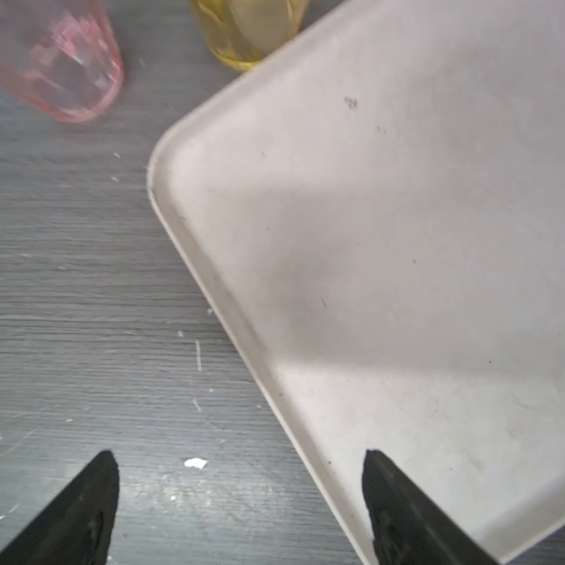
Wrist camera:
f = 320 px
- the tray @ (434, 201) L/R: Right
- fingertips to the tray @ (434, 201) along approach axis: 5 in
